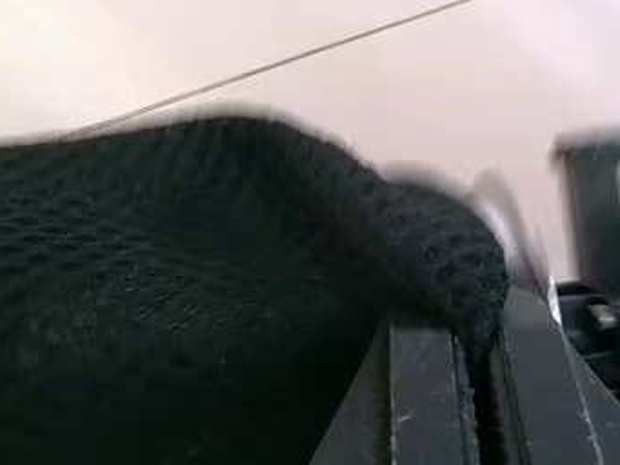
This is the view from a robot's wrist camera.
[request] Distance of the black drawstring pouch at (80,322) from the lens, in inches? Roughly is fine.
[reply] 4 in
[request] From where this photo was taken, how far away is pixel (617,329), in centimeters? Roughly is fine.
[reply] 11 cm
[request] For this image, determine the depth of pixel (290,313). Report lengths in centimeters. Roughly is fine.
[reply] 10 cm
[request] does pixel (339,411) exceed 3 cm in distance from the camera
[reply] Yep
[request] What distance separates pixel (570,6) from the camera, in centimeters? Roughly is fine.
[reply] 33 cm
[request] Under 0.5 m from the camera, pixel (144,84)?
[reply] Yep
